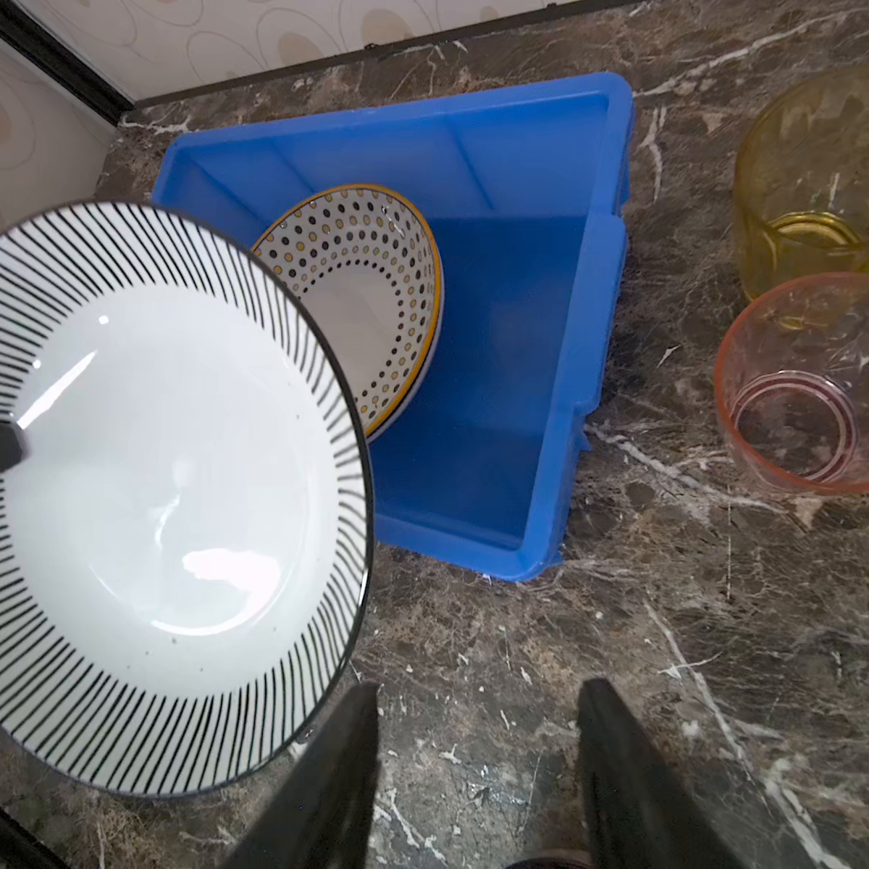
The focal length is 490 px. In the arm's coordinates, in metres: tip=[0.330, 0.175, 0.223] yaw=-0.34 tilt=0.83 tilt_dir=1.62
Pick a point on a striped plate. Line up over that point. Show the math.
Striped plate: pixel (143, 584)
Going straight down, the gripper lands at: (614, 626)
Error right in the image: about -0.179 m
Error up in the image: about 0.021 m
Image right, in the arm's axes = (cos(yaw), sin(yaw)) = (cos(-0.34), sin(-0.34)) = (0.943, -0.333)
Image up, in the arm's axes = (-sin(yaw), cos(yaw)) = (0.333, 0.943)
Move = error right * image right + error up * image up = -0.179 * (0.943, -0.333) + 0.021 * (0.333, 0.943) = (-0.162, 0.079) m
Target = tip + move = (0.330, 0.175) + (-0.162, 0.079) = (0.168, 0.254) m
Length of the move = sqrt((-0.162)^2 + 0.079^2) = 0.180 m
Lined up already (within 0.02 m)? 0.180 >= 0.02, so no
